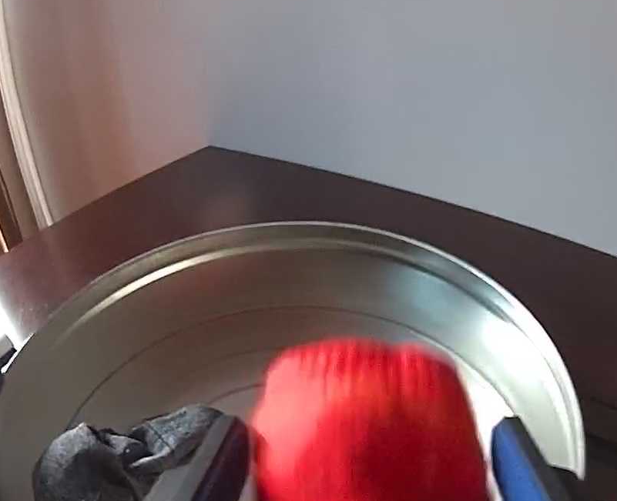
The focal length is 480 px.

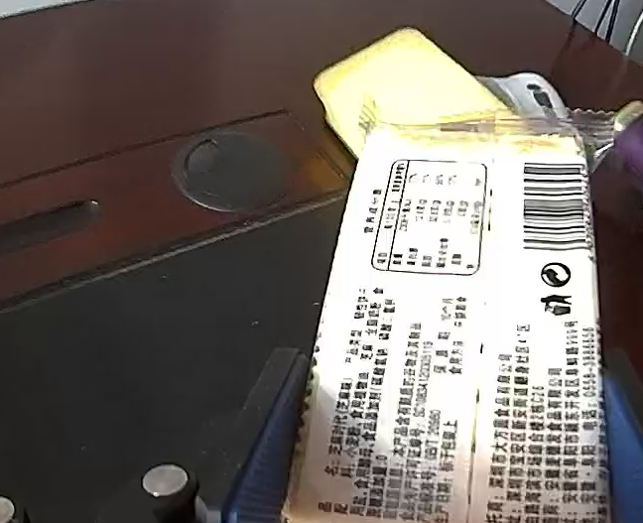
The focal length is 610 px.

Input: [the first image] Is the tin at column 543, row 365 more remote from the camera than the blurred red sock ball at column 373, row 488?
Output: yes
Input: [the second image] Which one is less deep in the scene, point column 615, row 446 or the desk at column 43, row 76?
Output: Point column 615, row 446 is closer.
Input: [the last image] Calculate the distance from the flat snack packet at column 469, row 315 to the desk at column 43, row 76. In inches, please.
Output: It's about 12.6 inches.
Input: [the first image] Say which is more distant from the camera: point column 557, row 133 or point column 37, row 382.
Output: I'd go with point column 557, row 133.
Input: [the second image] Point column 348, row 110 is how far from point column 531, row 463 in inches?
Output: They're about 9.2 inches apart.
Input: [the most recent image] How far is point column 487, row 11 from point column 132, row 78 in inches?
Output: It's about 12.8 inches.
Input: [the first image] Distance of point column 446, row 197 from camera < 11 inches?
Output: no
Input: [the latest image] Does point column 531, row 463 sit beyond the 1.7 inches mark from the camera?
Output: yes
